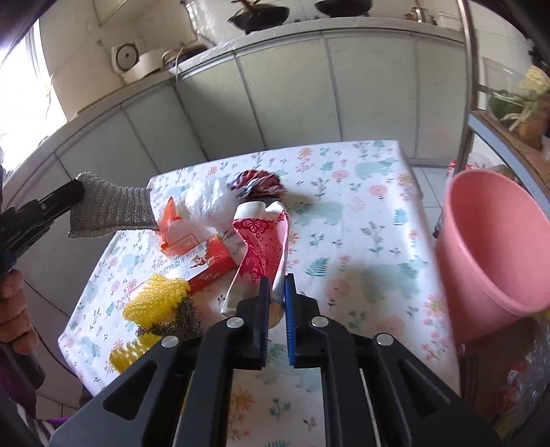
**Question:** Does the camera see the point at (x=203, y=258) from a shorter distance than the red-and-white paper wrapper at (x=261, y=248)? Answer yes or no.
**Answer:** no

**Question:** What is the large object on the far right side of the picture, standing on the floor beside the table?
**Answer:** It is a large pink tub or bin.

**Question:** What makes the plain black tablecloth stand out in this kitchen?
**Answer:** The table covering isn't plain black; it is white with a colourful floral pattern.

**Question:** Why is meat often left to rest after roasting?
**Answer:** Resting lets the juices settle back through the meat so that fewer run out when it is cut.

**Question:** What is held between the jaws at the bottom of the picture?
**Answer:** A crumpled pink-and-white wrapper, it appears.

